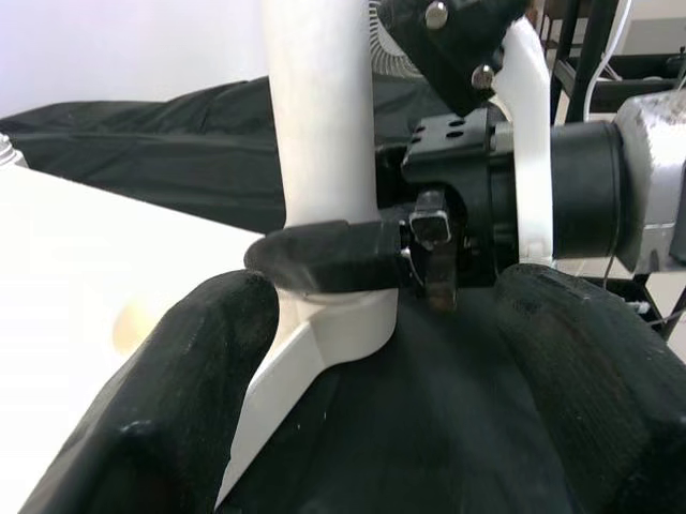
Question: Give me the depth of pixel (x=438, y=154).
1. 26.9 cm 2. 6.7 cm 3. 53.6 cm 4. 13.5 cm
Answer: 4

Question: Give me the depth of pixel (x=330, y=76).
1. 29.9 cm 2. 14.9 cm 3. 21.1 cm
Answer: 2

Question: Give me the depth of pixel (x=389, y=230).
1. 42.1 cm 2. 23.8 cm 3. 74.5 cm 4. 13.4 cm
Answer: 4

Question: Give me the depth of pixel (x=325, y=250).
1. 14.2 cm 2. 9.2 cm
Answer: 1

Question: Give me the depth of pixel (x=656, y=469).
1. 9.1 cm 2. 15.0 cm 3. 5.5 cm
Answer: 3

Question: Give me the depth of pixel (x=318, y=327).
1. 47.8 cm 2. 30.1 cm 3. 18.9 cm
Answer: 3

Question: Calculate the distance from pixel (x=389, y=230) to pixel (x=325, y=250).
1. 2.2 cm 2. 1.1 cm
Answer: 1

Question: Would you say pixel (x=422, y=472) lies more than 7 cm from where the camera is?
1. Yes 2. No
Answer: 1

